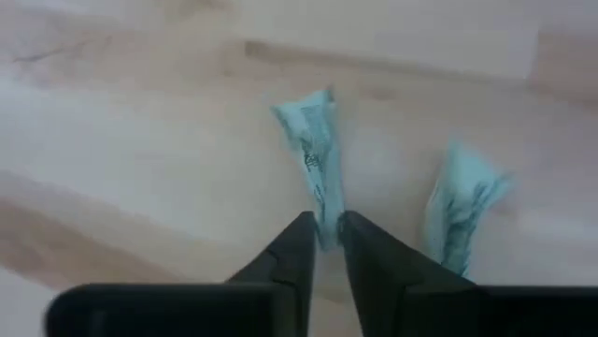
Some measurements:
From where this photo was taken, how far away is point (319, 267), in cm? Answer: ~11.4 cm
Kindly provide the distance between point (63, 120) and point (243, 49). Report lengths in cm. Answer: ~10.0 cm
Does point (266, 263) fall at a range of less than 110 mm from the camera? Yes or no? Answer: Yes
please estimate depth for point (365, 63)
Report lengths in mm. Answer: ~122 mm
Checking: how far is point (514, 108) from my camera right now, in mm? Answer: ~108 mm
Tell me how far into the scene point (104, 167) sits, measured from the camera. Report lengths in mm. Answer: ~142 mm
